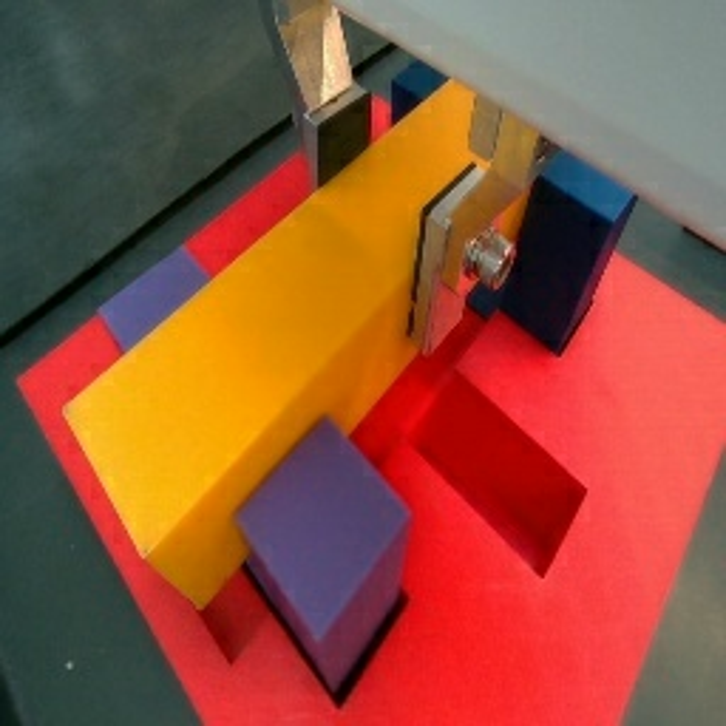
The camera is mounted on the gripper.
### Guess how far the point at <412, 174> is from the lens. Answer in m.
Around 0.138 metres.

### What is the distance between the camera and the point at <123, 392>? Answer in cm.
Around 10.1 centimetres.

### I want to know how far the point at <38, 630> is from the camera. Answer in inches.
Around 7.7 inches.

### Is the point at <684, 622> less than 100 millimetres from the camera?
No.

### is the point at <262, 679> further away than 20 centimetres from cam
No.

